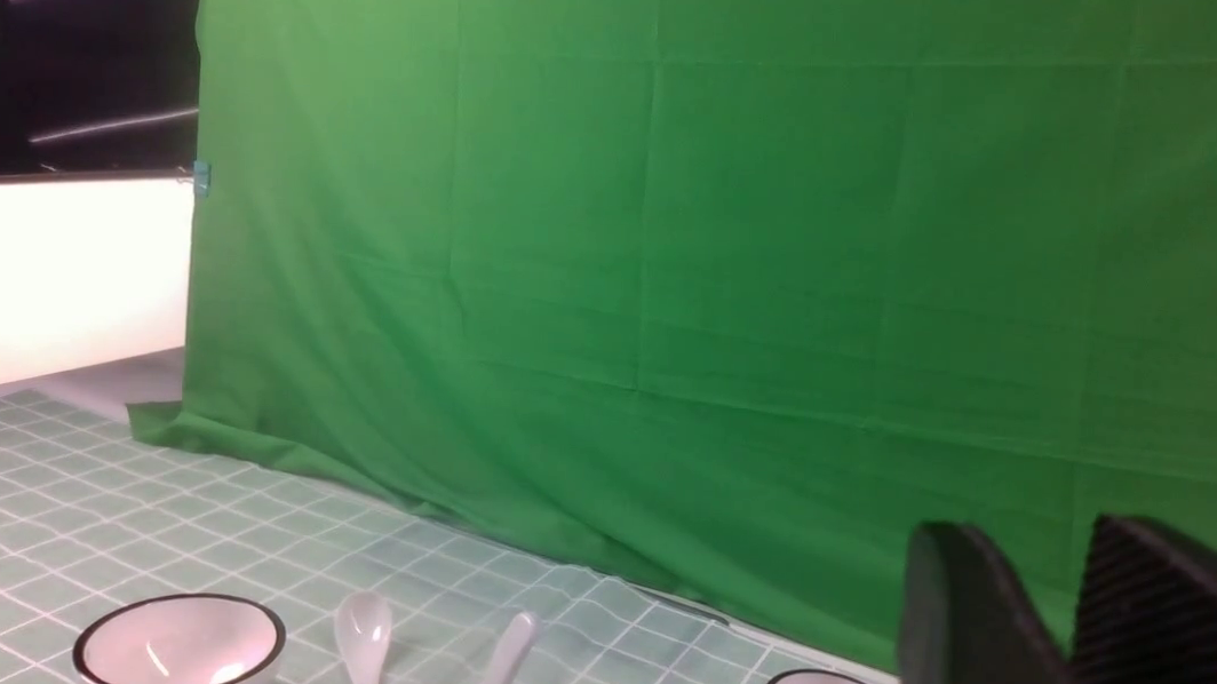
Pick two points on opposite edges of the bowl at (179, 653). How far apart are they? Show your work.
True size ≈ 11.2 cm
Edge pixels: (72, 655), (279, 655)
Size in the image = 279 − 72 = 207 px
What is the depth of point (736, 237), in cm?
78.6
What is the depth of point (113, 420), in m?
1.061
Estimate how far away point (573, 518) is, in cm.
87.2
